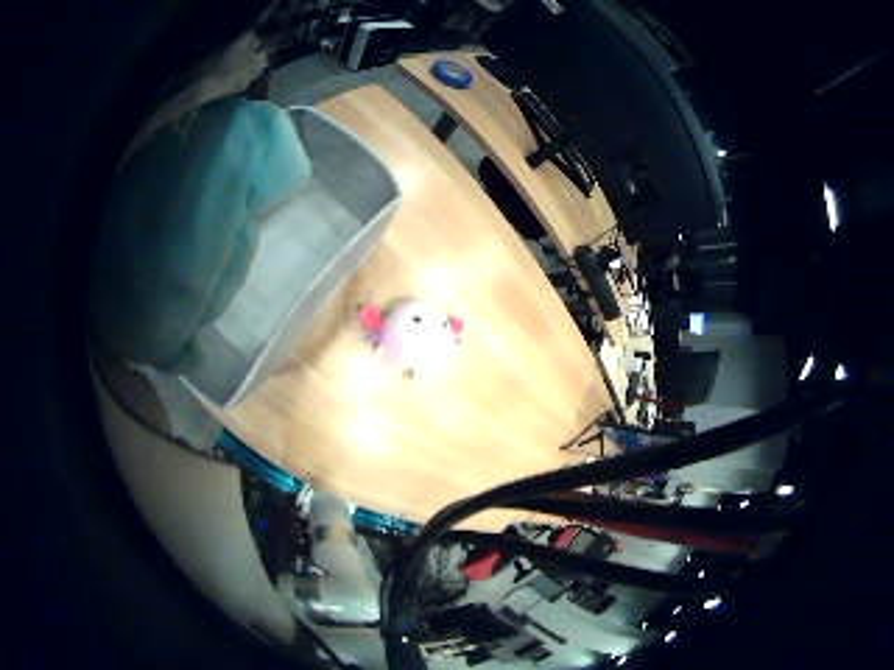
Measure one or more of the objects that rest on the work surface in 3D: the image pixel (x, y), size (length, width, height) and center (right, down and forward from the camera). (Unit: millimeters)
pink stuffed toy: [417, 336], [171, 112, 95], [-61, 2, 351] mm

